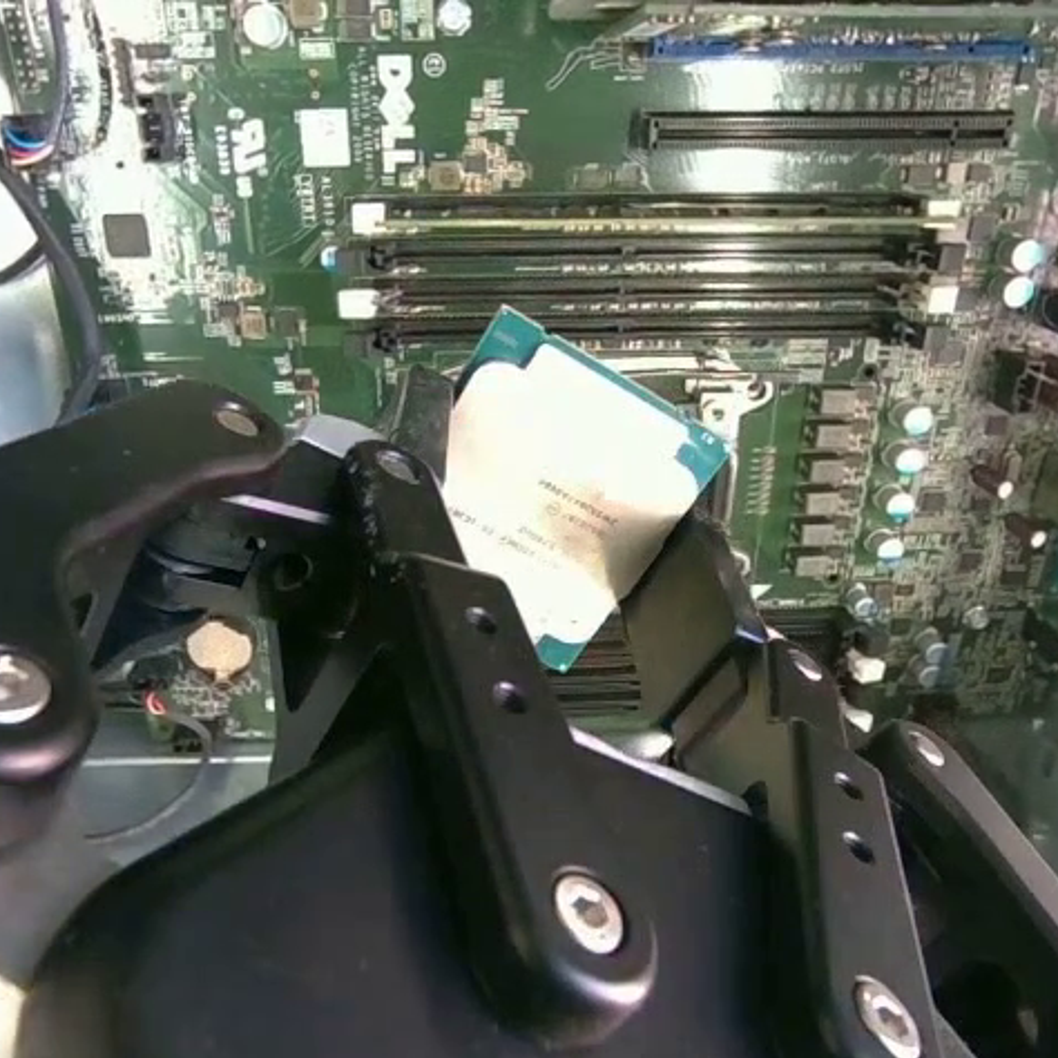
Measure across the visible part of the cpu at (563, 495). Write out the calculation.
Real size ≈ 4.3 cm
Opposite edges: (451, 407), (649, 563)
Size in pixels = √((649 - 451)² + (563 - 407)²) = 252 px
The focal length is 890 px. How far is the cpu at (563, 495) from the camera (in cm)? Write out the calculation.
Depth = focal length × real size / size in pixels = 890 × 4.3 / 252 = 15.2 cm
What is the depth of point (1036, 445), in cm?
26.2
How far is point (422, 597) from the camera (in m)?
0.086
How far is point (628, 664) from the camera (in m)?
0.290
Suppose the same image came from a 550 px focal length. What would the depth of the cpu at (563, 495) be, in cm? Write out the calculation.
Depth = focal length × real size / size in pixels = 550 × 4.3 / 252 = 9.4 cm
